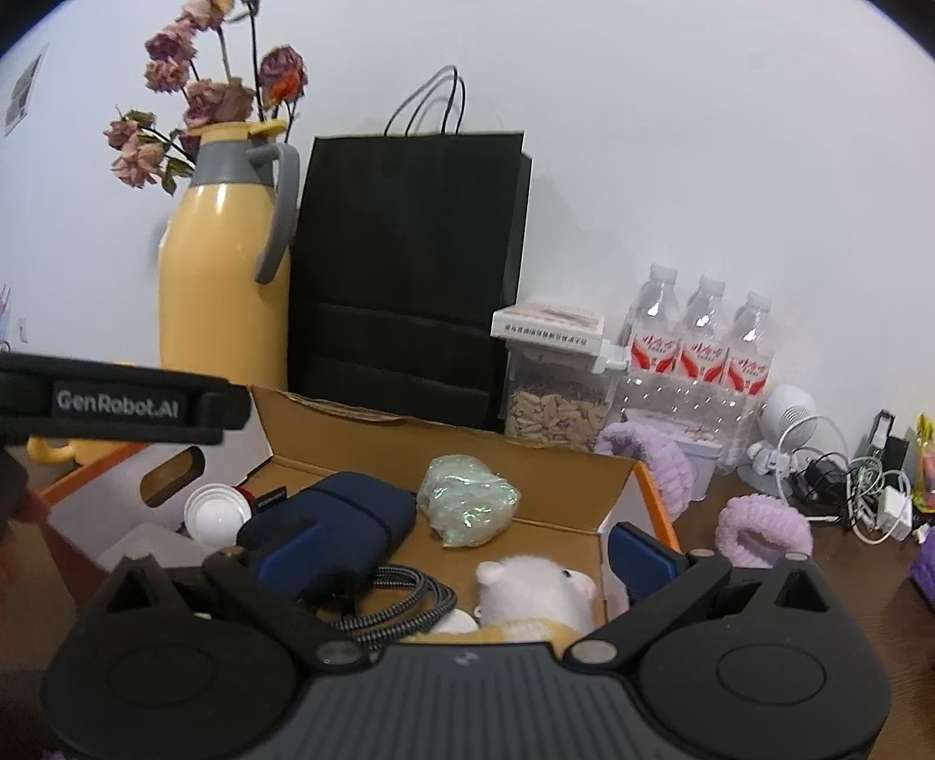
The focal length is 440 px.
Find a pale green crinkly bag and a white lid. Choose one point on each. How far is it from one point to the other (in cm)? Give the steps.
Pale green crinkly bag: at (468, 500), depth ≈ 27.0 cm
White lid: at (214, 512), depth ≈ 21.1 cm
Offset in the image plane ≈ 14.3 cm
Depth offset = 27.0 - 21.1 = 5.9 cm
Total distance = √(offset in the image plane² + depth offset²) = √(14.3² + 5.9²) = 15.5 cm
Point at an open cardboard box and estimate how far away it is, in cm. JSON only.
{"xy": [374, 436], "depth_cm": 33.1}
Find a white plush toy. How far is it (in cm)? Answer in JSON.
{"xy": [532, 591], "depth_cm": 19.2}
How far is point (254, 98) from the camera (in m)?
0.338
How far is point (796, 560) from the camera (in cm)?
7.4
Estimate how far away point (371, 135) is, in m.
0.390
